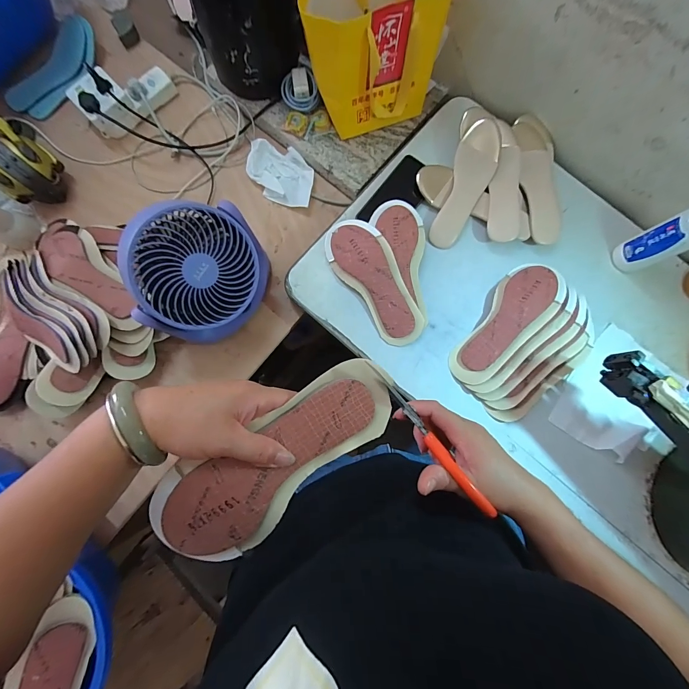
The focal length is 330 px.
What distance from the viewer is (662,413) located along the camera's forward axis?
1.361 feet

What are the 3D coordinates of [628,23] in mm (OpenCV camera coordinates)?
(368, -416, 431)

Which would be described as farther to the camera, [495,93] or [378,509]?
[495,93]

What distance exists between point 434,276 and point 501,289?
0.381ft

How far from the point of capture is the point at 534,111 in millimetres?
586

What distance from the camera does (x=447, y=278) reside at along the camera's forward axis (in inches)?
23.93

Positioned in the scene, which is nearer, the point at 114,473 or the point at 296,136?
the point at 114,473

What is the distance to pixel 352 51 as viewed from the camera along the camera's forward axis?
0.503m

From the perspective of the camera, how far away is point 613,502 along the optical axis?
553mm

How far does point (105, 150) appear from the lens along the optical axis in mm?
674

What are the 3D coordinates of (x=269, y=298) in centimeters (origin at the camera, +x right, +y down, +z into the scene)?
(-14.7, -8.9, 65.0)

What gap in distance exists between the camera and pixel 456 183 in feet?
1.955

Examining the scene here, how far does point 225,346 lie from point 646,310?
2.481 ft

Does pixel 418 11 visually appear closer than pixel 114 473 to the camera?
No

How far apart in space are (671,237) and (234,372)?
73.5 cm

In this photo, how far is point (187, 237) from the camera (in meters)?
0.448

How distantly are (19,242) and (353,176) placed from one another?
2.126 ft

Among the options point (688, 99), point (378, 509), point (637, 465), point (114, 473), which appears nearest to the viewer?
point (114, 473)

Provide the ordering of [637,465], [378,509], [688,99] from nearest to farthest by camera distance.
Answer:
[378,509]
[688,99]
[637,465]

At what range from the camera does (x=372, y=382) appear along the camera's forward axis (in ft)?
0.991

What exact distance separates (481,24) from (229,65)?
16.95 inches

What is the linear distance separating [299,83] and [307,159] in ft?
0.410

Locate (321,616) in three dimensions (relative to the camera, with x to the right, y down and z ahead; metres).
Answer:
(-0.019, 0.225, 0.275)
